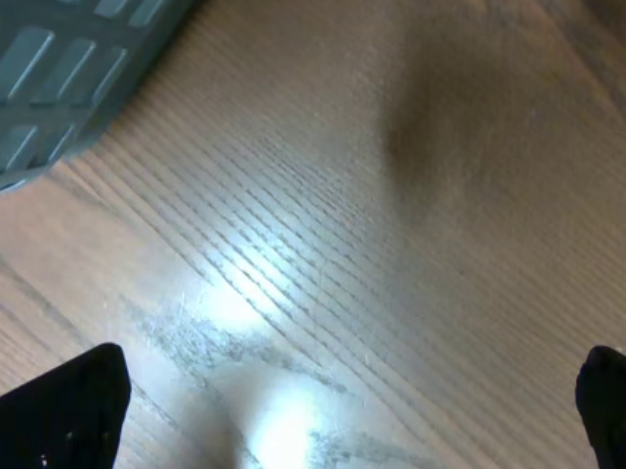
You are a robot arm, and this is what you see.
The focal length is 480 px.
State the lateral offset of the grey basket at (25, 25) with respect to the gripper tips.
left by 0.085 meters
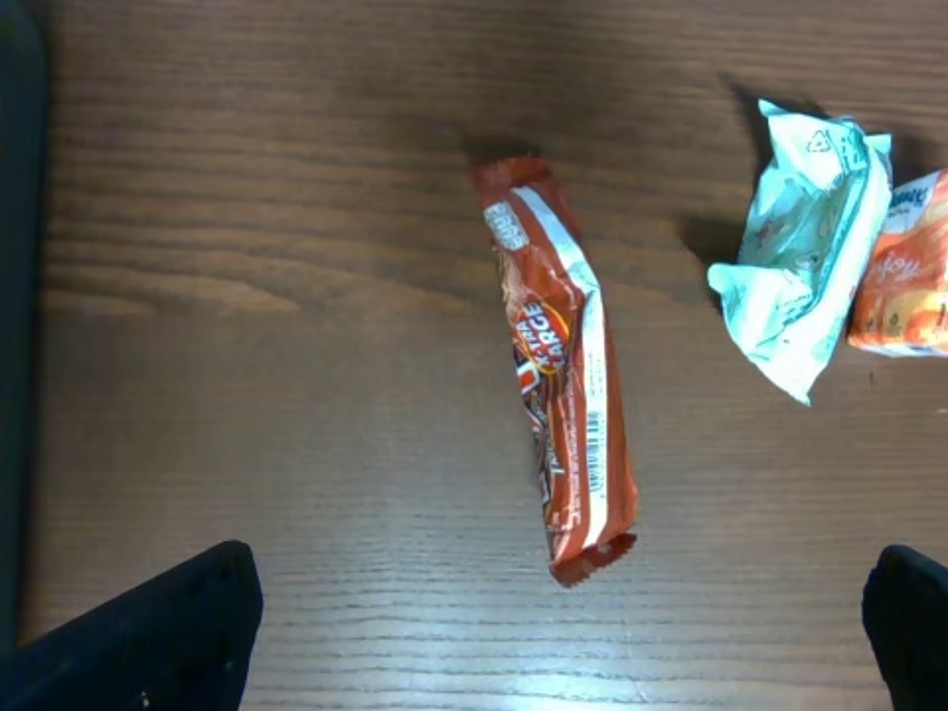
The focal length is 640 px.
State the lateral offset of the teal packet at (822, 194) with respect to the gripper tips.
right by 0.106 meters
